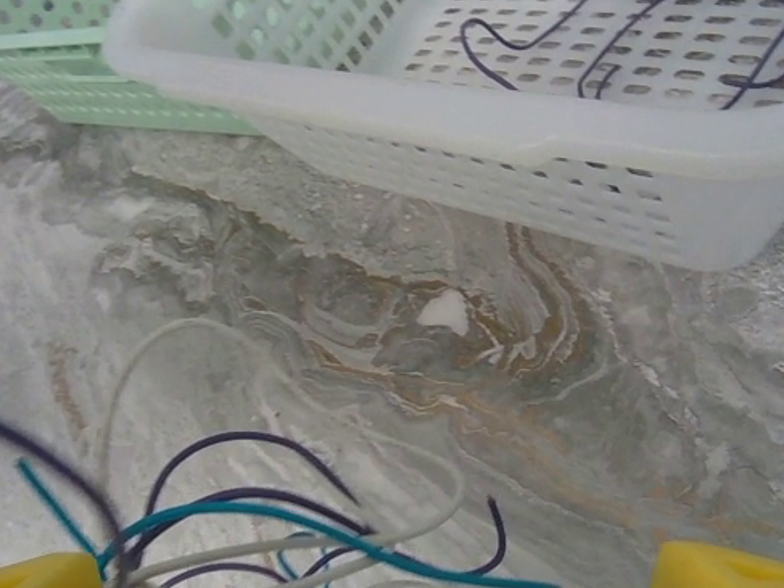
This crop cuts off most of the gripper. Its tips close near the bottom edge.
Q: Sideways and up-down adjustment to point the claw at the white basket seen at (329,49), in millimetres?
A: left: 19, up: 70
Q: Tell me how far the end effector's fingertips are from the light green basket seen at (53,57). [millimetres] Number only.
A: 353
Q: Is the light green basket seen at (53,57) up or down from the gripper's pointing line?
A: up
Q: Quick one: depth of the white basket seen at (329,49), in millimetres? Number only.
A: 296
